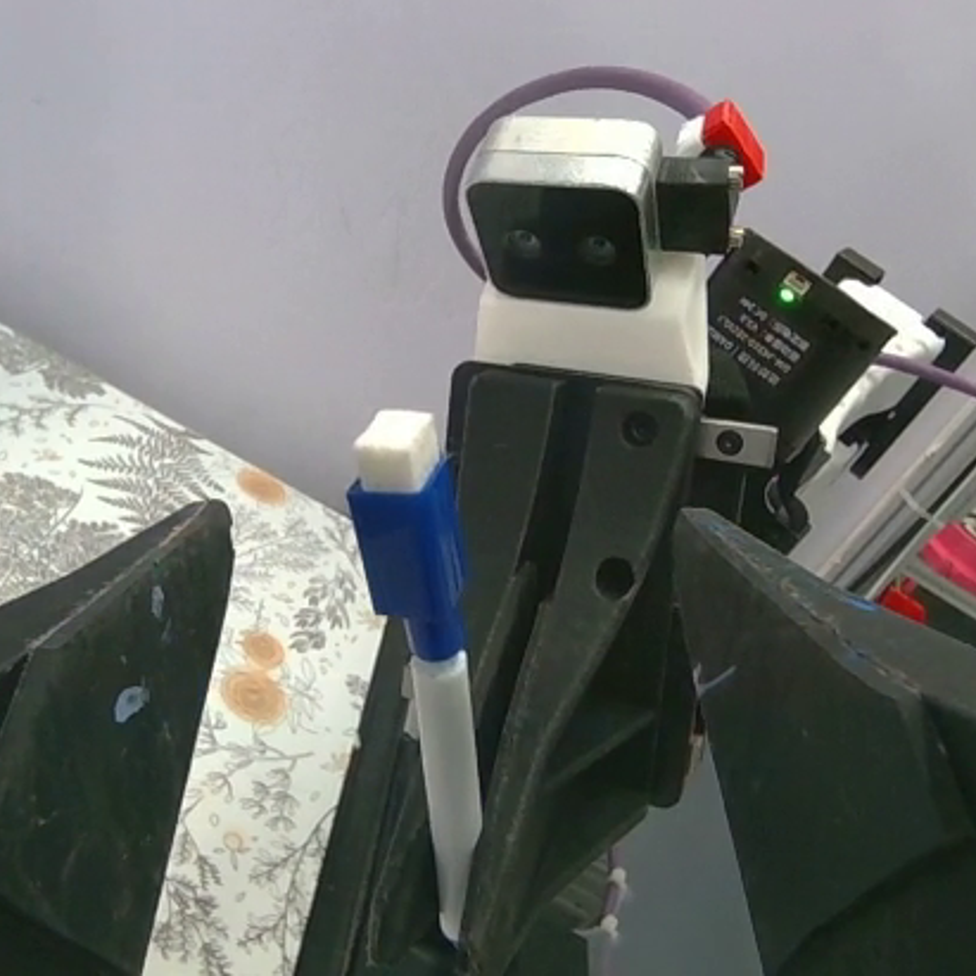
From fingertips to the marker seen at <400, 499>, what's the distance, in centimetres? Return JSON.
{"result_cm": 2.2}
